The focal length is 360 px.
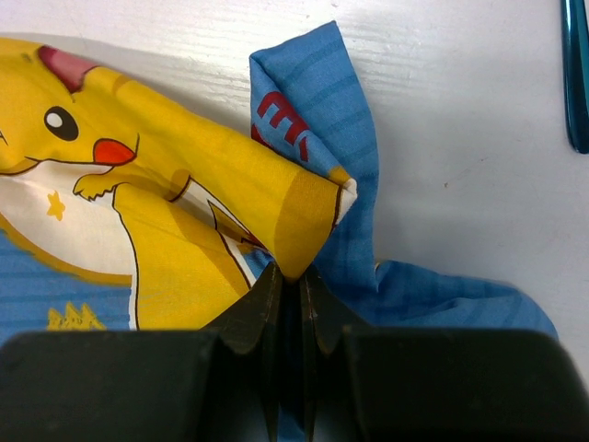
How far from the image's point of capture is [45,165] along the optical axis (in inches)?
7.18

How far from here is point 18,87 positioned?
0.177m

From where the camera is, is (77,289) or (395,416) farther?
(77,289)

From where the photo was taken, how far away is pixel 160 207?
16.5 centimetres

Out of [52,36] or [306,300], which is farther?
[52,36]

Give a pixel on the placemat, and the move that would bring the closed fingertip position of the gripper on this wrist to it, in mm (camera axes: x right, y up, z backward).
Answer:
(184, 184), offset (-48, 36, -12)

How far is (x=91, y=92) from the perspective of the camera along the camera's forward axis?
0.167 metres

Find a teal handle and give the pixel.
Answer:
[578, 74]

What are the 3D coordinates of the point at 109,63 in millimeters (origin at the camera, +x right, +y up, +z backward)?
(-92, 79, -181)

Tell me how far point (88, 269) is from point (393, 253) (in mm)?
151

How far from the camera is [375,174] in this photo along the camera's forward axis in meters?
0.138

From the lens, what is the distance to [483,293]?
0.159 metres

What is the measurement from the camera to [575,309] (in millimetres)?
162

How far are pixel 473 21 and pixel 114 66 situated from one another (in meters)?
0.166

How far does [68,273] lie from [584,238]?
0.795 ft

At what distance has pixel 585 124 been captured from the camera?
0.142m

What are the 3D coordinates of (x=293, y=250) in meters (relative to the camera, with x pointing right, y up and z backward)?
(0.001, -0.011, -0.130)

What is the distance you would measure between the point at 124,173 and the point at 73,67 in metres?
0.056

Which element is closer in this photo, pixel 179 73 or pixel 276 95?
pixel 276 95
